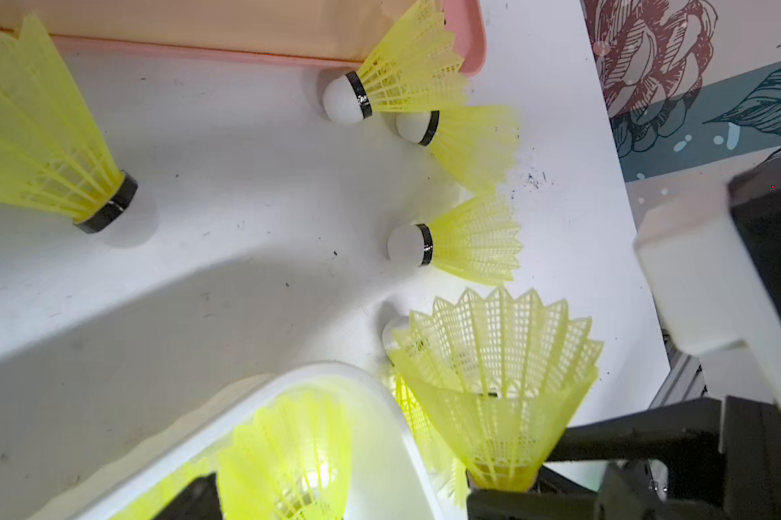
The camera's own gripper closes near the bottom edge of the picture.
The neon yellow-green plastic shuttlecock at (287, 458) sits 11.9 cm from the gripper's fingertips.
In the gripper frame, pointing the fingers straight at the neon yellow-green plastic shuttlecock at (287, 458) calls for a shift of 5.6 cm left and 7.8 cm down.
